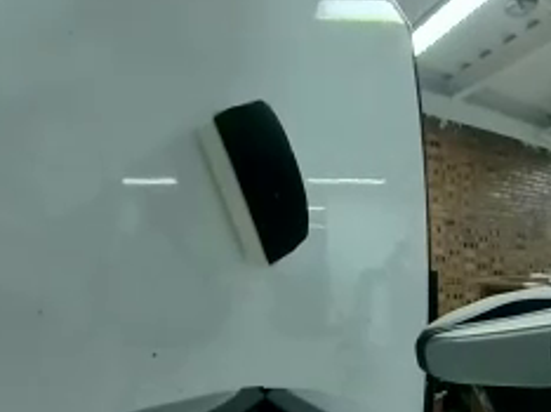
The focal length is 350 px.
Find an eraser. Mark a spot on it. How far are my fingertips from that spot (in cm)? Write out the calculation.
Where the fingertips would meet: pixel (289, 386), depth: about 11.0 cm
Eraser: pixel (260, 184), depth: about 24.8 cm
Ahead = object depth - fingertip depth = 24.8 - 11.0 = 13.8 cm
Right of the fingertips: about -1.1 cm
Down from the fingertips: about -8.1 cm
Distance = sqrt(ahead^2 + right^2 + down^2) = sqrt(13.8^2 + (-1.1)^2 + (-8.1)^2) = 16.0 cm
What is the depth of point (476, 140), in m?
3.068
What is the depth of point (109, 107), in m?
0.194
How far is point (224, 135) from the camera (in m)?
0.229
